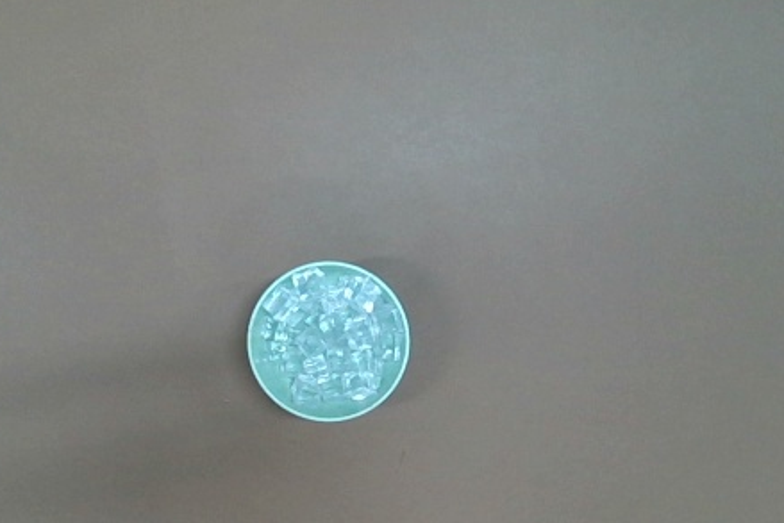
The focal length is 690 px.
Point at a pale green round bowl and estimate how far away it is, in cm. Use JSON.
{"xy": [270, 375], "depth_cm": 58.6}
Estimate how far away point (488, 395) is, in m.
0.628
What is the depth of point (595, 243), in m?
0.606
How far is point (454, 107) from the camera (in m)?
0.591
